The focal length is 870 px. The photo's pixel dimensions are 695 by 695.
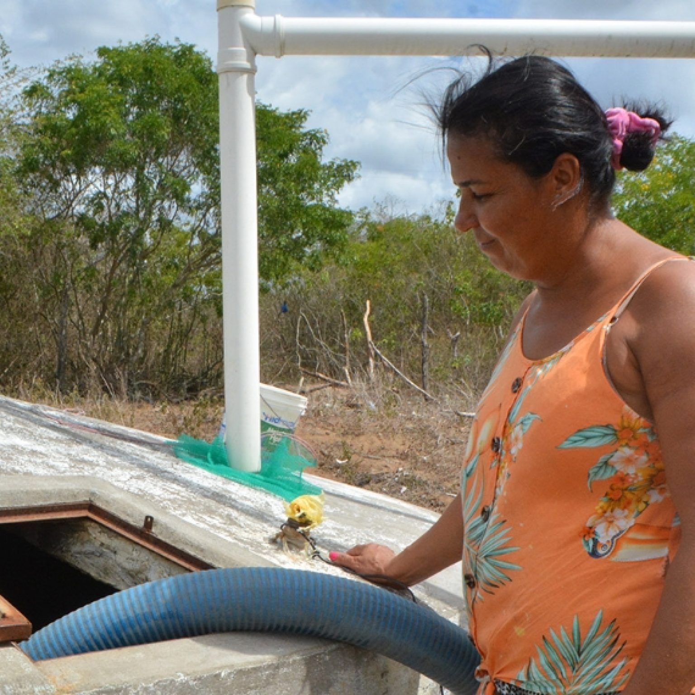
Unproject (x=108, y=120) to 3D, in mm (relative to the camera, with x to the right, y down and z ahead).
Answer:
(-2778, -2641, 10102)

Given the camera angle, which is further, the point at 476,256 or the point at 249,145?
the point at 476,256

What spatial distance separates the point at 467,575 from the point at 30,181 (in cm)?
1056

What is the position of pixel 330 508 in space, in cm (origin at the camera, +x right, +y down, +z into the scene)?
(-7, 65, 349)

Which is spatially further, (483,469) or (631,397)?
(483,469)

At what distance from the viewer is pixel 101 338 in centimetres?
1159

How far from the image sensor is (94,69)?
1058 cm

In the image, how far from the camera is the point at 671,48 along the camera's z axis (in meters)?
3.46

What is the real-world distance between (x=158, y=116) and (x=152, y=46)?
1052 mm

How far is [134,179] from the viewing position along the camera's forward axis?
35.1 ft

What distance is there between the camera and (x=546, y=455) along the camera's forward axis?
134 centimetres

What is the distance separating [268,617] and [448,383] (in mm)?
8789

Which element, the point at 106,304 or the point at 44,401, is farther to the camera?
the point at 106,304

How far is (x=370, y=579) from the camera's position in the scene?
2.23 meters

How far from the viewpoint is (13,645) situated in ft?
5.73

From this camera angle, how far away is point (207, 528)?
279cm

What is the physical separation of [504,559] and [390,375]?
9053 mm

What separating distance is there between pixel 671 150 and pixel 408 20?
9169 millimetres

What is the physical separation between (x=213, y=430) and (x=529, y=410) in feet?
21.1

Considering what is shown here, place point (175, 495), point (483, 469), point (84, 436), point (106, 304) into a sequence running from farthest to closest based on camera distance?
point (106, 304)
point (84, 436)
point (175, 495)
point (483, 469)

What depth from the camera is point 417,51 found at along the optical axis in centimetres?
355

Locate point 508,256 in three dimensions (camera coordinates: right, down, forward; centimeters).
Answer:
(27, -16, 148)

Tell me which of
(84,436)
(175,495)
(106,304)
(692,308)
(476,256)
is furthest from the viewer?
(476,256)
